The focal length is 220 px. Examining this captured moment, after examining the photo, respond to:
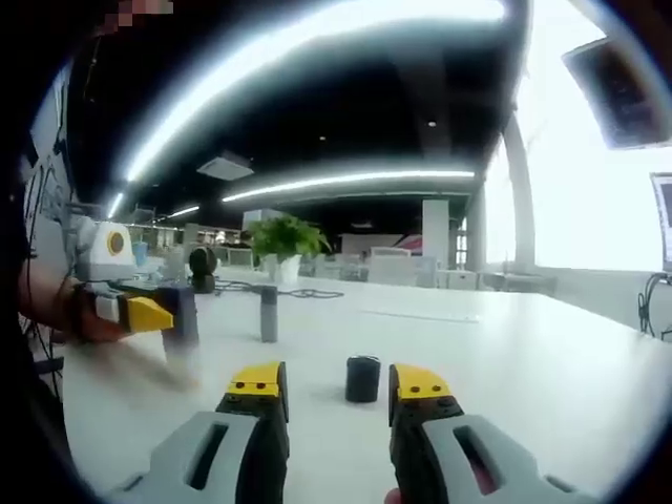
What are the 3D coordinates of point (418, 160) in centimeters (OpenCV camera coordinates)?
(116.8, -159.4, 323.5)

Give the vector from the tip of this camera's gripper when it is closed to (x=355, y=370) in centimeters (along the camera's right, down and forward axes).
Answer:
(-0.3, 3.9, 4.6)

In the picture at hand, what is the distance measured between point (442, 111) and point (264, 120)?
2.20 m

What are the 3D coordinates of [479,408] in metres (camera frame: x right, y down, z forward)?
(0.119, 0.134, 0.139)

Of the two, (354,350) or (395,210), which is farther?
(395,210)

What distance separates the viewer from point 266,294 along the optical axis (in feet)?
0.97

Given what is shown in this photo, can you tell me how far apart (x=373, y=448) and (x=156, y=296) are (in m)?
0.21

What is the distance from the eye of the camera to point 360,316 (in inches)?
18.53

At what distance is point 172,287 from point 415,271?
1481 millimetres

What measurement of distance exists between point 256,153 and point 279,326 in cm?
358.6

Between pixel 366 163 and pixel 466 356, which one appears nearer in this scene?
pixel 466 356

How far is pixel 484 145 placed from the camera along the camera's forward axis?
8.218 ft

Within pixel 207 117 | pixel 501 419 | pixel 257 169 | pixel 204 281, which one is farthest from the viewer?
pixel 257 169

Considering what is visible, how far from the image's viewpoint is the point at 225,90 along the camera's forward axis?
1.66 meters

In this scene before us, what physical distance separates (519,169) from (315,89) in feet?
7.36

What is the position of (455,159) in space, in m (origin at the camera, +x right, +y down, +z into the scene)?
(1.741, -1.593, 3.016)

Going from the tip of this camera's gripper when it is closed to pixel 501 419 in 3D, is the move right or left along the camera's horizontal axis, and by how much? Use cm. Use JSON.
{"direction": "right", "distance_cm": 11.9}

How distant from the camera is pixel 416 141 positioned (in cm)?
272.7

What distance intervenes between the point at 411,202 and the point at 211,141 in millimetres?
4104

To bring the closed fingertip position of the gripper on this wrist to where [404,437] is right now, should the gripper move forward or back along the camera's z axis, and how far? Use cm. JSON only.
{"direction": "back", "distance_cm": 7.3}

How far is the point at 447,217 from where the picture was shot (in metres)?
4.44

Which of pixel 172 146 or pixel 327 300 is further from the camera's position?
pixel 172 146

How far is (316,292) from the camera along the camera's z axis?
748 mm

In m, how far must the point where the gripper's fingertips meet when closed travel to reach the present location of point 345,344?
0.20

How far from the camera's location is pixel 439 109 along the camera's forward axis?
78.41 inches

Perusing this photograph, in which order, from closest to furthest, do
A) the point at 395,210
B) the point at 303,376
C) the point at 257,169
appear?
the point at 303,376, the point at 257,169, the point at 395,210

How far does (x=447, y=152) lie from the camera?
113.79 inches
